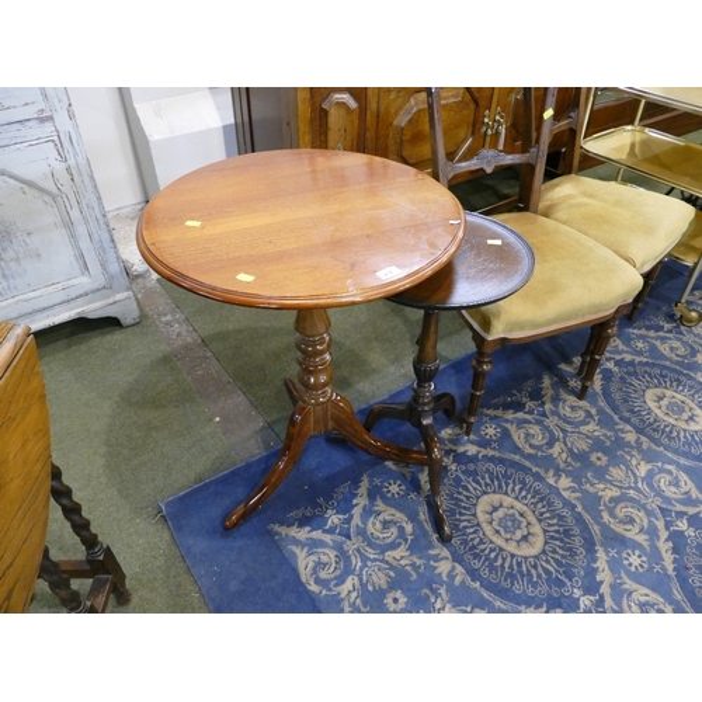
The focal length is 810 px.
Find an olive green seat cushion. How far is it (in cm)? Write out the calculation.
Position in the image: (558, 282)
Edges: (466, 320), (621, 259)
Span in pixels = sqrt((621 - 466)^2 + (320 - 259)^2) = 167 px
True span ≈ 41.0 cm
Distance from the camera = focal length * true span / span in pixels = 810 * 41.0 / 167 = 198.9 cm
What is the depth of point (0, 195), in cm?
210.8
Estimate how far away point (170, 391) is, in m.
2.318
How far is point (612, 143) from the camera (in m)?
2.704
